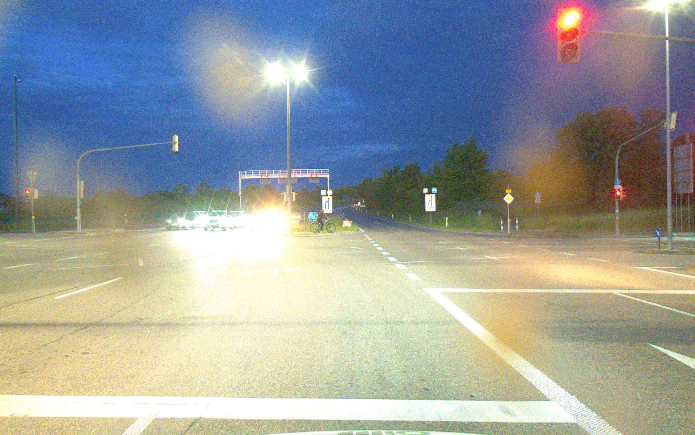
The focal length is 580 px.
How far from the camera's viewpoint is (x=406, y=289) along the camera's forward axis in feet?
39.6

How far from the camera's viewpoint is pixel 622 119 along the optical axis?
54766 mm

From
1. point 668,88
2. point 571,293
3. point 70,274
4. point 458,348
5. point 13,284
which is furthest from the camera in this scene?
point 668,88

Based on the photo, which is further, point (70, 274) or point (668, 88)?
point (668, 88)

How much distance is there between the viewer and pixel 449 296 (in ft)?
36.4

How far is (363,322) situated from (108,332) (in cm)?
343

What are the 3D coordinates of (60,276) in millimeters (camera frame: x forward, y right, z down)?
(14039, -7023, 1436)

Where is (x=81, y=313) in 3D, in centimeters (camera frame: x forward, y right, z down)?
(885, -411, 144)

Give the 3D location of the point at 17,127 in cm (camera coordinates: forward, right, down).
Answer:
(5003, -2871, -706)

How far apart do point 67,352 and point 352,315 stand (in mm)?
4015

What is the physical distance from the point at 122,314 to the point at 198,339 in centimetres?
221

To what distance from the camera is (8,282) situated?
12.8 m

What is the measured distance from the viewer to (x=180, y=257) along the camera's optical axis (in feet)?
66.9

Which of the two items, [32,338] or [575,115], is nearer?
[32,338]

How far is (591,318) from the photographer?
8.84 metres

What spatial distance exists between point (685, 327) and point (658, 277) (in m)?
7.49

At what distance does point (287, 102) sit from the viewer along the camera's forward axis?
42.2 meters

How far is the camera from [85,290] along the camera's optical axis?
453 inches

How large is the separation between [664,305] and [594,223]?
36877mm

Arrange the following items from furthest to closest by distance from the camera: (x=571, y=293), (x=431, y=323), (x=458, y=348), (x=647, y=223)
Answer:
1. (x=647, y=223)
2. (x=571, y=293)
3. (x=431, y=323)
4. (x=458, y=348)

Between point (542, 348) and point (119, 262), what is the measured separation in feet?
49.0

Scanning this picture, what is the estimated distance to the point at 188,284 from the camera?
12.7 metres
